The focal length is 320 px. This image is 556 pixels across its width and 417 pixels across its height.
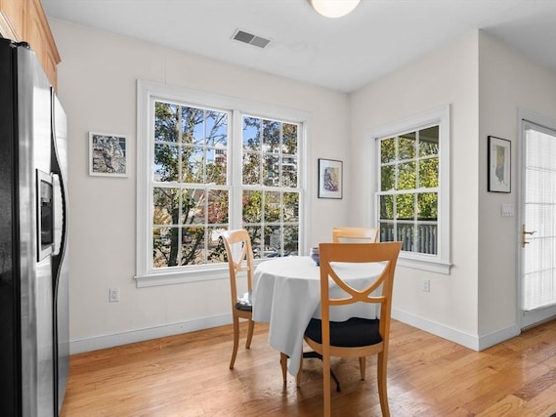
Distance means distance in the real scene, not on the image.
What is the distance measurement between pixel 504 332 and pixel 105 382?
3.34 m

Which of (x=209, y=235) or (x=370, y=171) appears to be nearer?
(x=209, y=235)

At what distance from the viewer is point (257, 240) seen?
142 inches

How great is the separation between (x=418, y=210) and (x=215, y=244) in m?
2.17

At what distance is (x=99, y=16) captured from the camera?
99.1 inches

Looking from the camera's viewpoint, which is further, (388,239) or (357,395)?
(388,239)

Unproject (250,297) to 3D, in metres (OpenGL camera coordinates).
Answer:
(-0.21, -0.69, -2.48)

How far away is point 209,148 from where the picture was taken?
332cm

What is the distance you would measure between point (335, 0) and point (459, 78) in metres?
1.47

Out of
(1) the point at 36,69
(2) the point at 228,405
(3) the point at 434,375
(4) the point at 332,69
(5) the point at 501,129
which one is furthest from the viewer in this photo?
(4) the point at 332,69

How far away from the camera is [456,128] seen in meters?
2.93

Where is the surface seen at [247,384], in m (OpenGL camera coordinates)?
(-0.20, -1.18, -2.15)

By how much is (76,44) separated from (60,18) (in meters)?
0.20

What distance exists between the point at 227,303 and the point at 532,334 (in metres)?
2.99

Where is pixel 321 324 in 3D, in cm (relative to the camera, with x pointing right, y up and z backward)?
(24, -62, -172)

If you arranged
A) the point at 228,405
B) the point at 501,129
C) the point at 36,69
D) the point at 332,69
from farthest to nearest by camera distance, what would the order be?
the point at 332,69
the point at 501,129
the point at 228,405
the point at 36,69

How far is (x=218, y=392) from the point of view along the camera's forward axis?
2.06 meters

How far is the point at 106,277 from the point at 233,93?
7.07ft

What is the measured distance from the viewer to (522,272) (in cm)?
313

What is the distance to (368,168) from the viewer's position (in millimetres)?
3911

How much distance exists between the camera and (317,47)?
3023 mm

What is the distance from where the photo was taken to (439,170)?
3113 mm

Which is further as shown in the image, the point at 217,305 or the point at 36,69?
the point at 217,305
